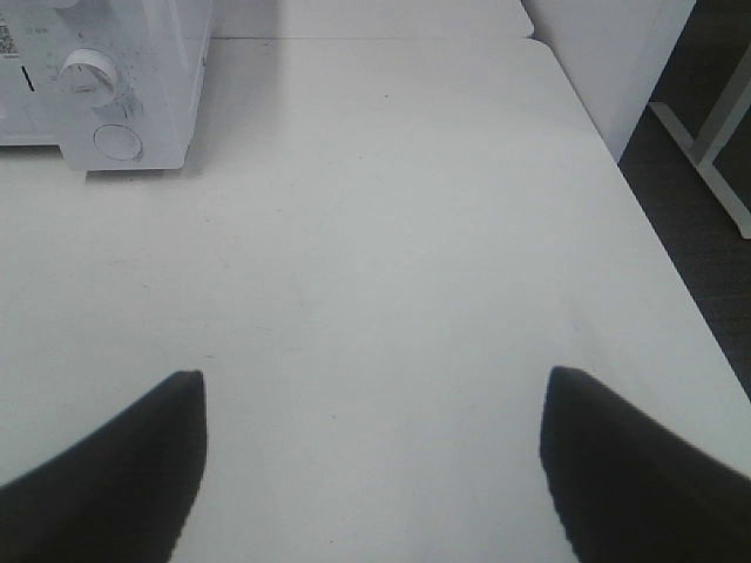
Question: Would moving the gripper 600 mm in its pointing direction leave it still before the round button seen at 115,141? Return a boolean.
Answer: False

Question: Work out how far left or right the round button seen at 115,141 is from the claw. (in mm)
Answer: 200 mm left

